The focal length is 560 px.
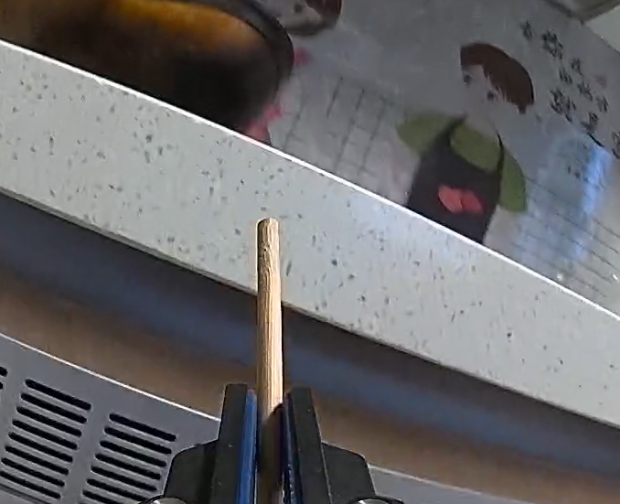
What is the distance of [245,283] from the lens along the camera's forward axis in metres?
0.205

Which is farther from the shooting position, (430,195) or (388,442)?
(430,195)

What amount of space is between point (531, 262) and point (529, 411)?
72.0 centimetres

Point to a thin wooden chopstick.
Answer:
[268, 312]

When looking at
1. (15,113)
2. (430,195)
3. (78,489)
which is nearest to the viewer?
(15,113)

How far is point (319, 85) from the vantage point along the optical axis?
2.742 feet

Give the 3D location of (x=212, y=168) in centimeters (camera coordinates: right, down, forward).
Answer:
(-3.5, -3.0, 20.2)

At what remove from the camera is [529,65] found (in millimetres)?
942

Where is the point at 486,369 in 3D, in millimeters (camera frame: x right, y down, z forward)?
(77, 50, 233)

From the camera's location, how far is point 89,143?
0.189 m

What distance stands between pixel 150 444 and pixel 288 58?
35.9 cm

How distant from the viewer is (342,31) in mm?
847

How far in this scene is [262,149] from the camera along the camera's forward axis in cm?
20.7

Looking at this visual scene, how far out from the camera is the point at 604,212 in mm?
987

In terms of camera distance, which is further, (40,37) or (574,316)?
(40,37)

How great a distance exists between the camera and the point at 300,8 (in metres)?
0.829

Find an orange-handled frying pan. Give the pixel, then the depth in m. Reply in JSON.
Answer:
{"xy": [135, 1], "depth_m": 0.369}

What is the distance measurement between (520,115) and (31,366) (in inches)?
36.37

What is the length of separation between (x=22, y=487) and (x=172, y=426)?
7.2 cm
